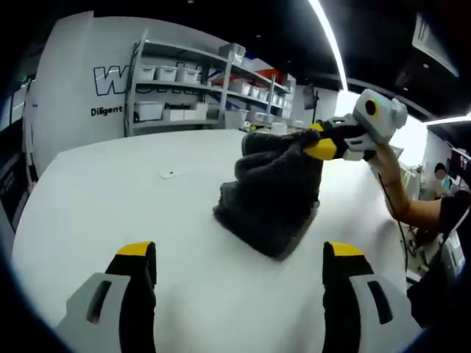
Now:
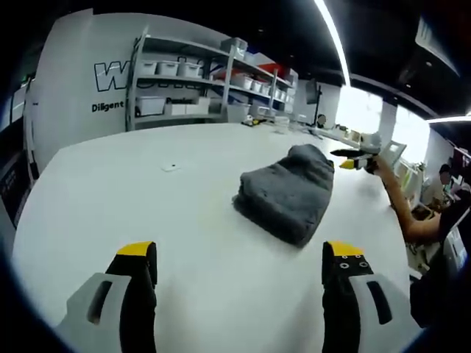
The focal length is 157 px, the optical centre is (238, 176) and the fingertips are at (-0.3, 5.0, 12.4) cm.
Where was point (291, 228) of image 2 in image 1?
[271, 241]
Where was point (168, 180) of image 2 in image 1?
[164, 187]
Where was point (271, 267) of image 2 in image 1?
[255, 278]
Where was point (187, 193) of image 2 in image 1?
[183, 200]
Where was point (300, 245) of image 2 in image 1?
[281, 258]
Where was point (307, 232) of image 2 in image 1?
[288, 245]
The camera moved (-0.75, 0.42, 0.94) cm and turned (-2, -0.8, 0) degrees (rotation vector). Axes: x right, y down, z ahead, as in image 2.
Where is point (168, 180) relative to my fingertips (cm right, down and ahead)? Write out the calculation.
In image 1: (164, 187)
Lens distortion: small
Without the rotation = (164, 187) rotated by (2, 0.8, 0) degrees = (167, 181)
Shift in x = 167 - 168 = -1 px, too small to triangulate
Depth ≈ 30.8 cm
Right of the camera ≈ -14.9 cm
Down from the camera ≈ 0.8 cm
From the fingertips = (right, down, depth) - fingertips = (-14.9, 0.8, 30.8) - (-0.3, 5.0, 12.4) = (-14.6, -4.2, 18.4) cm
Between the fingers? no
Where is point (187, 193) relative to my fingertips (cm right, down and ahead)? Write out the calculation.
In image 1: (183, 200)
Lens distortion: small
Without the rotation = (183, 200) rotated by (2, 0.8, 0) degrees = (186, 194)
Shift in x = 186 - 187 = -1 px, too small to triangulate
Depth ≈ 27.9 cm
Right of the camera ≈ -9.5 cm
Down from the camera ≈ 3.0 cm
From the fingertips = (right, down, depth) - fingertips = (-9.5, 3.0, 27.9) - (-0.3, 5.0, 12.4) = (-9.2, -2.0, 15.5) cm
Between the fingers? no
